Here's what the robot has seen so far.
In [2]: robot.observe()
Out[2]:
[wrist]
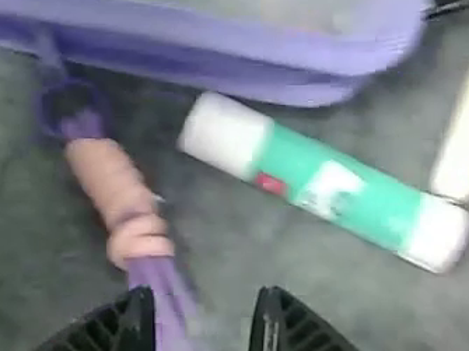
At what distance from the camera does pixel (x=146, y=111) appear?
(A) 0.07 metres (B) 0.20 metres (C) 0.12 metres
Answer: B
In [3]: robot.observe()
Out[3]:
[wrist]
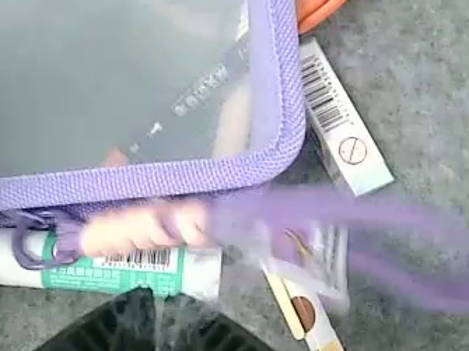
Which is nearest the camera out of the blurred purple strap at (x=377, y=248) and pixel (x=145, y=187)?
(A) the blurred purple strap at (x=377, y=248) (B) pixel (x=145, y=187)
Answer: B
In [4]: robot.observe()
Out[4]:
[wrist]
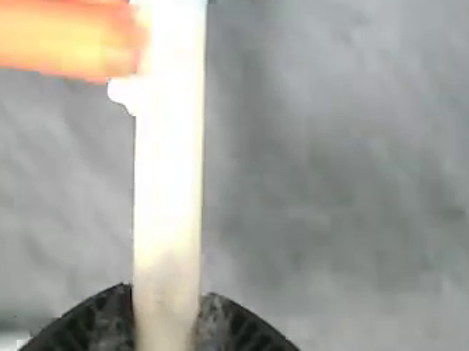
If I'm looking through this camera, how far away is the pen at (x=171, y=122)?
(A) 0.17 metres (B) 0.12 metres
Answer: B
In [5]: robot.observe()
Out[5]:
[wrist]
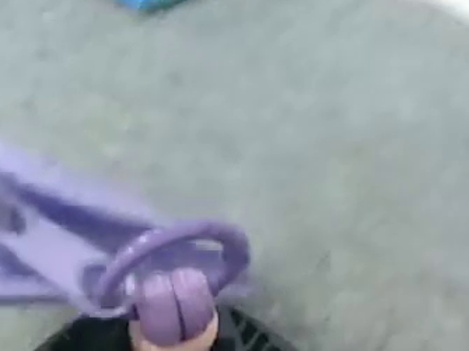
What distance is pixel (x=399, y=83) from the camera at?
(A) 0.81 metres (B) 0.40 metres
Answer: B
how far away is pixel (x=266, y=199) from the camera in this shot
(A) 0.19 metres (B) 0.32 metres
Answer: B
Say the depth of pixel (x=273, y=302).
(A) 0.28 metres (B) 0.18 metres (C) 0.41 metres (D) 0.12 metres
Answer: A
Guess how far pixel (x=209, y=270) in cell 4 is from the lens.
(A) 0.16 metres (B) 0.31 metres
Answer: A
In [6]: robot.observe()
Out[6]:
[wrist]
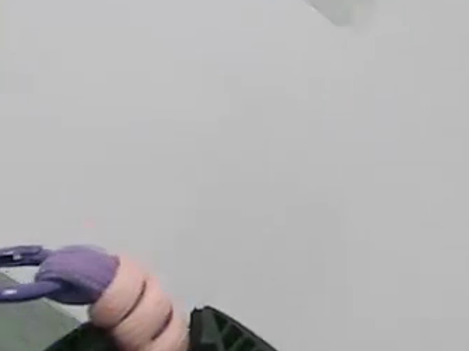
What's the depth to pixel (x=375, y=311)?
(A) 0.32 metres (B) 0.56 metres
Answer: B
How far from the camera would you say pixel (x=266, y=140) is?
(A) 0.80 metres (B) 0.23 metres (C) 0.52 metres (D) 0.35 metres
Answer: C
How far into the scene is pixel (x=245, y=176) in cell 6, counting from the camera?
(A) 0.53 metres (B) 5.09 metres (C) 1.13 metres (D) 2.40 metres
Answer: A
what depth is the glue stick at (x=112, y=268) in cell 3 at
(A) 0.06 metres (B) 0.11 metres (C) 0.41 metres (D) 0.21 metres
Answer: D
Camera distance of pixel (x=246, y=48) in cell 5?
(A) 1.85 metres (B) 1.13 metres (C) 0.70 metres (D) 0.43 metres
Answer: D
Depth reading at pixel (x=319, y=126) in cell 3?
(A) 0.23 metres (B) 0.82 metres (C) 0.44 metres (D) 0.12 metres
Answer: A
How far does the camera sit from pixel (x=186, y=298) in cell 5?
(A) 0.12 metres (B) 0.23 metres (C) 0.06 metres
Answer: A
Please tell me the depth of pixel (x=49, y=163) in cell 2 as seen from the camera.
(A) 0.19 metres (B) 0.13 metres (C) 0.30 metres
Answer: A
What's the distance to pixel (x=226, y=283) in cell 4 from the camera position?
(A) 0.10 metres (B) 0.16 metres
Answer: B
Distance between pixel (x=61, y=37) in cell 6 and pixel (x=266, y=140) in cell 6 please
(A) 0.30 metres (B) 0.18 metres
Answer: B
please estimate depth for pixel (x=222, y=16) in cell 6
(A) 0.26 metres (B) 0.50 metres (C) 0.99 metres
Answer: B
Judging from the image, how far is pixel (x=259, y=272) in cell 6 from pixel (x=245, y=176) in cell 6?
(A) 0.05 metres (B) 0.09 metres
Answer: B
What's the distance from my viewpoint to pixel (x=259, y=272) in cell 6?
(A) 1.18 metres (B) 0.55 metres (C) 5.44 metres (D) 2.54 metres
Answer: B
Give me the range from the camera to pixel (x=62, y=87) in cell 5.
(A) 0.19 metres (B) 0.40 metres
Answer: B
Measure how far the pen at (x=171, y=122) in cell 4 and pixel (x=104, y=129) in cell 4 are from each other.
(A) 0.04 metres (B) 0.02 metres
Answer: A
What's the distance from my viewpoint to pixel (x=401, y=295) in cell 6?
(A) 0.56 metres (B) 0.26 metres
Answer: A
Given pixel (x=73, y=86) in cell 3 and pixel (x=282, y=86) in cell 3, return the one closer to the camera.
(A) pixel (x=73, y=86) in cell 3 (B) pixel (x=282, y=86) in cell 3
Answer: B
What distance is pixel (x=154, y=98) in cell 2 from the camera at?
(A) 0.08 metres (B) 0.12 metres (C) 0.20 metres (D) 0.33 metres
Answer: C
